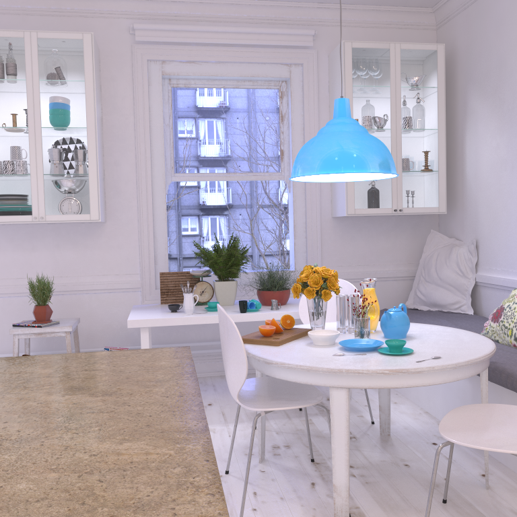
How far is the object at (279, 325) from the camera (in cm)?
290.7
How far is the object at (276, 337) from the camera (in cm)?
288.7
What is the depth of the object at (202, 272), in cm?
434.3
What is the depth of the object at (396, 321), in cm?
283.5
